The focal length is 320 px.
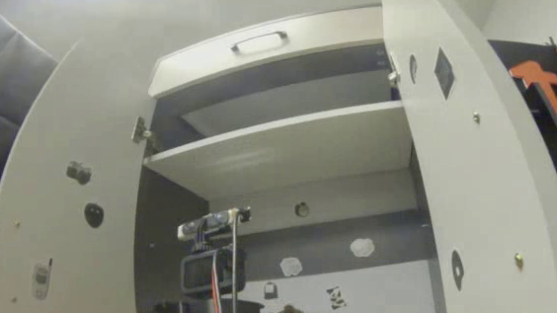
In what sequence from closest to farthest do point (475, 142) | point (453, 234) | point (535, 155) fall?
1. point (535, 155)
2. point (475, 142)
3. point (453, 234)

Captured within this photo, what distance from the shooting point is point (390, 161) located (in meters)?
0.660

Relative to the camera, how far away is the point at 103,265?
1.386 feet

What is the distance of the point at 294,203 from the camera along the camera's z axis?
2.402 ft

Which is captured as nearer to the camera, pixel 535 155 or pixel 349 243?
pixel 535 155

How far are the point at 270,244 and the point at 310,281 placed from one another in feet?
0.453

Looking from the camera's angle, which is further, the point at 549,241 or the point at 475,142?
the point at 475,142

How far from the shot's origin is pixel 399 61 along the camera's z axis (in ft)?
1.451

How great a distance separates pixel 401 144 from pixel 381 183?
0.438 ft

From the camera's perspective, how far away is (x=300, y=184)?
0.755 m

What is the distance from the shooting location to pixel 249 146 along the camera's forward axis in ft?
1.993

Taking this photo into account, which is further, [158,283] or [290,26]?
[290,26]

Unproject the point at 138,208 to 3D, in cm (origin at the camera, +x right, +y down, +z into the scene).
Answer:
(-27.1, 9.3, 56.2)

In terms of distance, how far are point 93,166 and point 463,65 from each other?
52.2 centimetres

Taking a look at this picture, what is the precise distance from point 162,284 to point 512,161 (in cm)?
60.4

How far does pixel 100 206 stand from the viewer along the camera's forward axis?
1.517 feet

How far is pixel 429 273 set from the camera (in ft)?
1.791

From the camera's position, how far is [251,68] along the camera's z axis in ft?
2.130

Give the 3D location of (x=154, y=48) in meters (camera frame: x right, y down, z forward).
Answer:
(-0.315, -0.318, 0.709)

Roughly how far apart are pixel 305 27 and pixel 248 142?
1.061ft

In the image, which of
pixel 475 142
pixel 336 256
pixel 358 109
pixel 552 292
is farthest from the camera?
pixel 336 256

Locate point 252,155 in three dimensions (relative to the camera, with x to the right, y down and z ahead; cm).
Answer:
(-5.2, -0.4, 63.7)

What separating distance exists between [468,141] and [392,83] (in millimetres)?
350
